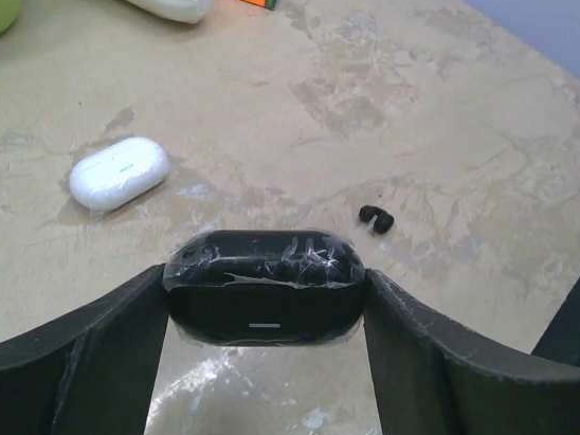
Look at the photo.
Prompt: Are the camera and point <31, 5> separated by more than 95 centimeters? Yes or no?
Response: no

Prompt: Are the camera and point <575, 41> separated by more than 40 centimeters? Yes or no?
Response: yes

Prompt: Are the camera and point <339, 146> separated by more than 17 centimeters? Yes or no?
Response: yes

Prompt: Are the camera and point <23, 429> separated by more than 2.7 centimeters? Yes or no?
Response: yes

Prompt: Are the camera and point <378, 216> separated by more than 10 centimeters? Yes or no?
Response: yes

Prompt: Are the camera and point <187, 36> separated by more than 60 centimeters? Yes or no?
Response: no

